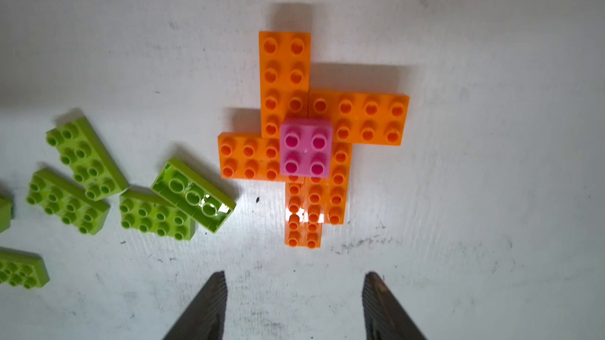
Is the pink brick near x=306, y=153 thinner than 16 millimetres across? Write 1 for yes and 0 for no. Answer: 0
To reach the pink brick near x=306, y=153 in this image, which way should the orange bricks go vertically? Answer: down
